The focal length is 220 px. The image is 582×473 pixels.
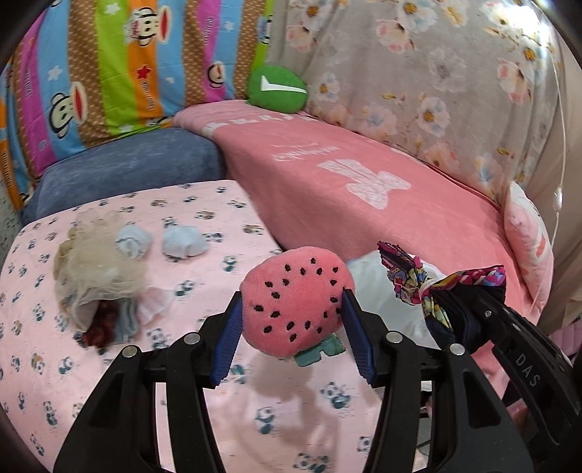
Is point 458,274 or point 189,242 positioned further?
point 189,242

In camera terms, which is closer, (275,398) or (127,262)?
(275,398)

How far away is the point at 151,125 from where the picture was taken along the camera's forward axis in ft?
2.657

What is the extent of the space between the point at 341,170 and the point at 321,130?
432 millimetres

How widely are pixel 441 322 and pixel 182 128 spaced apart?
3.658ft

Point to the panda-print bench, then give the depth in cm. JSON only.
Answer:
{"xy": [204, 225], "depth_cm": 38.8}

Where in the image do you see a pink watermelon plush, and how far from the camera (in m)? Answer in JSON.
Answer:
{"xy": [297, 296], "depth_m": 0.113}

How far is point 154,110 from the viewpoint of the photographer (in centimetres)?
75.7

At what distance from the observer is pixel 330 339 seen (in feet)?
0.384

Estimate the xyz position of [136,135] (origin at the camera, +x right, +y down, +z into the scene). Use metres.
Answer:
(-0.705, -0.457, 0.758)

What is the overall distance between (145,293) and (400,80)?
1.152m

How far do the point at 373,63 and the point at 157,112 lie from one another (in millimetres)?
1040

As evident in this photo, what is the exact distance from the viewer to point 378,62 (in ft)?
2.471

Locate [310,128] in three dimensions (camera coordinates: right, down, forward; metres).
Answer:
(0.084, -0.478, 0.908)

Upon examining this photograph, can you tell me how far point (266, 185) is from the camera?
625mm

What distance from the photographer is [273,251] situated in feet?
1.226

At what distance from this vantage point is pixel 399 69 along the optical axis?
0.710 metres

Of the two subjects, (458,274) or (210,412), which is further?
(210,412)

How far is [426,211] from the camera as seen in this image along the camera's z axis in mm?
520
